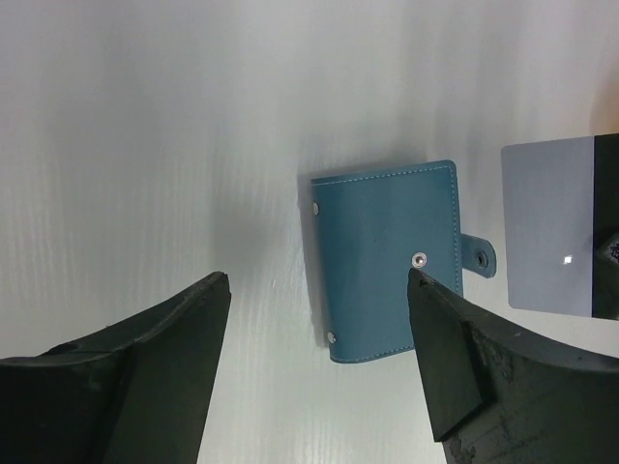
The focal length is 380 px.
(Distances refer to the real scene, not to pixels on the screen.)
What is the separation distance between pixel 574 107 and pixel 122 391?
315mm

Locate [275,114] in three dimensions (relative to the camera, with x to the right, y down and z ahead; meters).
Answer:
(-0.020, -0.061, 0.195)

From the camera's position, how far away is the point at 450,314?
98 millimetres

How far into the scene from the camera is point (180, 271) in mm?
190

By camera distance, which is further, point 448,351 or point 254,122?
point 254,122

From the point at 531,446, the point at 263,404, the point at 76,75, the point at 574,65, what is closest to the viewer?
the point at 531,446

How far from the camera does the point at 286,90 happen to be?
0.195 meters

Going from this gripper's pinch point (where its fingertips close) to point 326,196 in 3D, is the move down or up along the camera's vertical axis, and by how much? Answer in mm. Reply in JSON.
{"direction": "up", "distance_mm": 38}

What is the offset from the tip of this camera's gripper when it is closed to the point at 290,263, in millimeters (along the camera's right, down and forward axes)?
(-14, -2, 60)

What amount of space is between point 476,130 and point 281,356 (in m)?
0.183

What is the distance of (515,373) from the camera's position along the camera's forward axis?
66 mm

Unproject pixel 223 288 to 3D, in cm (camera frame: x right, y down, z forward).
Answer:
(-3.4, 2.1, 14.0)

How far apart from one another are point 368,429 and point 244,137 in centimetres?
19.7

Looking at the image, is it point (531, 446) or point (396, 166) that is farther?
point (396, 166)

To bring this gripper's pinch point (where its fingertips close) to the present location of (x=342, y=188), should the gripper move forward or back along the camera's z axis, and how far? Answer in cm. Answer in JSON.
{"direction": "forward", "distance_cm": 4.6}

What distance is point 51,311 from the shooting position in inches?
6.82

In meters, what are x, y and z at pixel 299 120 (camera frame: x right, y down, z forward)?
(-0.008, -0.059, 0.199)

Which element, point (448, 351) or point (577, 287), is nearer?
point (448, 351)

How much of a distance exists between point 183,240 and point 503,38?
8.99 inches

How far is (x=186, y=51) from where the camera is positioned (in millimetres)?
176

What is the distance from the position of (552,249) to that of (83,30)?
0.766ft

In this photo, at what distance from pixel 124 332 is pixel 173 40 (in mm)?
145

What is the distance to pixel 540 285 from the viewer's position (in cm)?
18.4

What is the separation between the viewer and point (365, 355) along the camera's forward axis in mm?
211

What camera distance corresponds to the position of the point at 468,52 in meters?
0.228

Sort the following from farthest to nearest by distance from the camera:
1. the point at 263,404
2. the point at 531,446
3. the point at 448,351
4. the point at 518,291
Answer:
the point at 263,404 > the point at 518,291 > the point at 448,351 > the point at 531,446

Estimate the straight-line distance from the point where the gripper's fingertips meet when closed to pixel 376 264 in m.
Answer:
0.063
